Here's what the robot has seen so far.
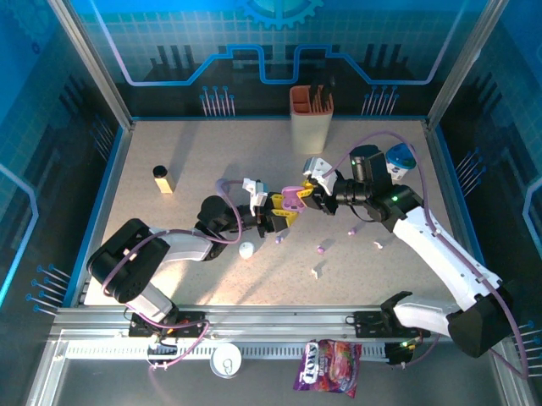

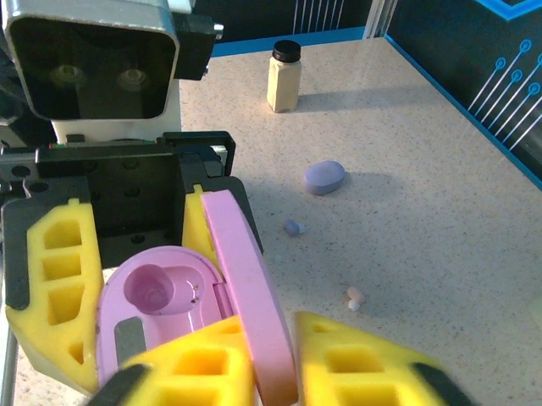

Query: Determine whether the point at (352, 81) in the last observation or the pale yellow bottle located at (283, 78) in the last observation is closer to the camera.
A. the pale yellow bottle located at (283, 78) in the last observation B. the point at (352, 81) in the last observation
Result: A
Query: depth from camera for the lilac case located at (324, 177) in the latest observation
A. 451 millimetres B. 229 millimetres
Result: A
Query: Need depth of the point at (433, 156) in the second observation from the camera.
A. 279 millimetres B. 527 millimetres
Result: B
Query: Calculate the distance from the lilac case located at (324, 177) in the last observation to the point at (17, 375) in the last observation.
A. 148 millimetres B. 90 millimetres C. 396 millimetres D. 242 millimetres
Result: C
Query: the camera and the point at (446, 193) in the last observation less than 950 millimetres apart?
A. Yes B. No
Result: A
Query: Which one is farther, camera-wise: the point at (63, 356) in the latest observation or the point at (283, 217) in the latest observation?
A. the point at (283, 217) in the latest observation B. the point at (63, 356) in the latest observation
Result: A
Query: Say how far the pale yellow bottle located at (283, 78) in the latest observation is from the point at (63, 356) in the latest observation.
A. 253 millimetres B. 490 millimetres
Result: B
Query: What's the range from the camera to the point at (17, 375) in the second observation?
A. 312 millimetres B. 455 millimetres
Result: A
